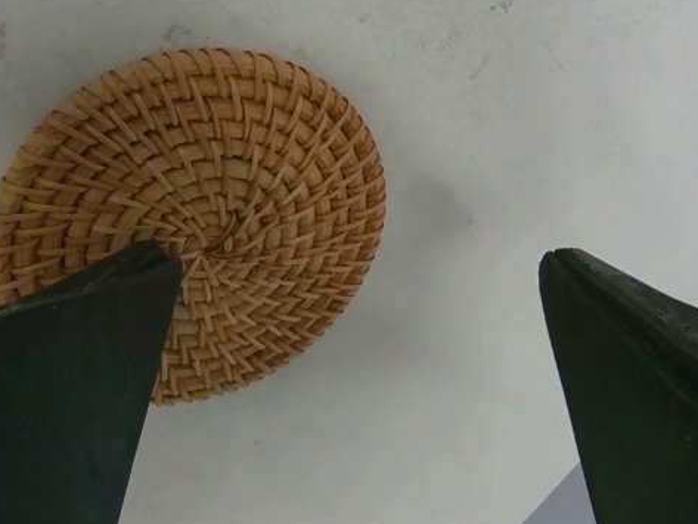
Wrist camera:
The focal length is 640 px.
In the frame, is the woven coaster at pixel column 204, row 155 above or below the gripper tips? above
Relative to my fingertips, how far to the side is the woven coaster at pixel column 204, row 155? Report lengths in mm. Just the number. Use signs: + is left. +34
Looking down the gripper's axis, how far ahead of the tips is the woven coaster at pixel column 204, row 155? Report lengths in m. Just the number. 0.016
